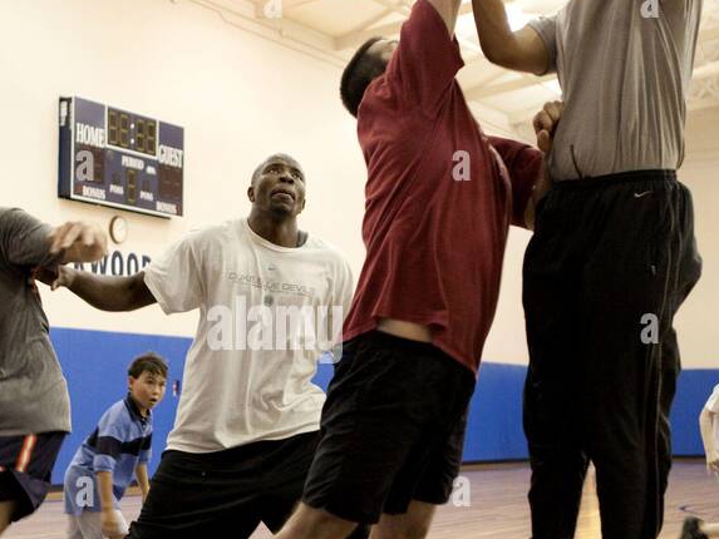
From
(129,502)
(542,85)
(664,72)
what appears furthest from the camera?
(542,85)

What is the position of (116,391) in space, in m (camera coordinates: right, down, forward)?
(-2.91, 1.46, 15.01)

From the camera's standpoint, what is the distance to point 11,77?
1375cm

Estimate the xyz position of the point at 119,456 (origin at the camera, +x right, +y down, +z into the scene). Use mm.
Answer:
(-1184, 924, 6176)

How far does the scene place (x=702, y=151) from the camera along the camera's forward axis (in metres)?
25.5

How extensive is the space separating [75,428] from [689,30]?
38.5 ft

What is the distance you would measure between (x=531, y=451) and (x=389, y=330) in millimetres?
472

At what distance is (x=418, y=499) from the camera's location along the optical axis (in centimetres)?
326

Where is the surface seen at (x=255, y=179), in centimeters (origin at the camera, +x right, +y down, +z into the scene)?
(-37, -32, 459)

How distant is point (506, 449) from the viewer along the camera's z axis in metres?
23.5

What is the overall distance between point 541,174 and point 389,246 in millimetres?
481

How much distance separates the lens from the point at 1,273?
144 inches

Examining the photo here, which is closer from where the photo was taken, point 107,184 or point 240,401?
point 240,401

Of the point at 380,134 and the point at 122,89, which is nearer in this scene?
the point at 380,134

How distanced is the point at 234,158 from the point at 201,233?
12821 mm

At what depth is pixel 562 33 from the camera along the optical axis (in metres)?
3.17

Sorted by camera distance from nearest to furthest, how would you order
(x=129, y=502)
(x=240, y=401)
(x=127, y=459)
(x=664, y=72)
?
(x=664, y=72)
(x=240, y=401)
(x=127, y=459)
(x=129, y=502)

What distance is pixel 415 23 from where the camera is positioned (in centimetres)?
308

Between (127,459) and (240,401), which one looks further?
(127,459)

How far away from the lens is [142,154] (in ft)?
49.8

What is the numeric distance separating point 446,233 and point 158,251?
12.6m

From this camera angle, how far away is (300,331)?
4382mm

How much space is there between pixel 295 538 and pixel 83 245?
3.26 feet
